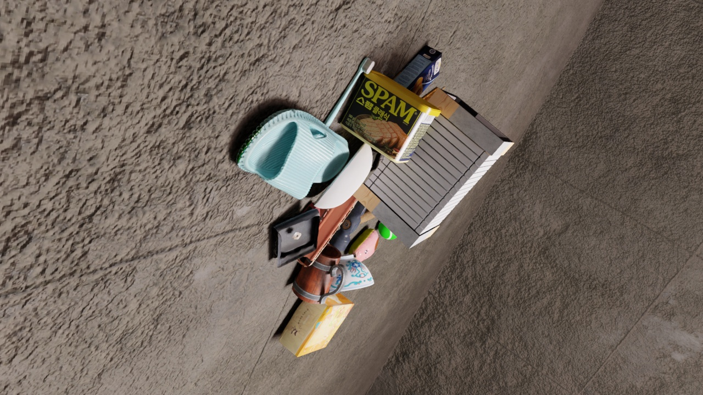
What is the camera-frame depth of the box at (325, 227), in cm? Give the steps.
Edge pixels: (352, 196), (302, 266)
Real span parallel to the image plane ≈ 17.2 cm
Span in pixels = √((352 - 302)² + (266 - 196)²) = 86 px
Focal length ≈ 500 px
Depth = focal length · real span / span in pixels = 500 · 17.2 / 86 = 100.0 cm
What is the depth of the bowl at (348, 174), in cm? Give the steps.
Edge pixels: (370, 147), (318, 208)
Real span parallel to the image plane ≈ 14.5 cm
Span in pixels = √((370 - 318)² + (208 - 147)²) = 80 px
Depth = focal length · real span / span in pixels = 500 · 14.5 / 80 = 90.6 cm
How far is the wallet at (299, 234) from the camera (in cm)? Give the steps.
Edge pixels: (317, 209), (278, 267)
Real span parallel to the image plane ≈ 12.8 cm
Span in pixels = √((317 - 278)² + (267 - 209)²) = 70 px
Depth = focal length · real span / span in pixels = 500 · 12.8 / 70 = 91.4 cm
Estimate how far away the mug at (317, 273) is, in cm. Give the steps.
Edge pixels: (295, 293), (341, 253)
Real span parallel to the image plane ≈ 13.0 cm
Span in pixels = √((341 - 295)² + (293 - 253)²) = 61 px
Depth = focal length · real span / span in pixels = 500 · 13.0 / 61 = 106.6 cm
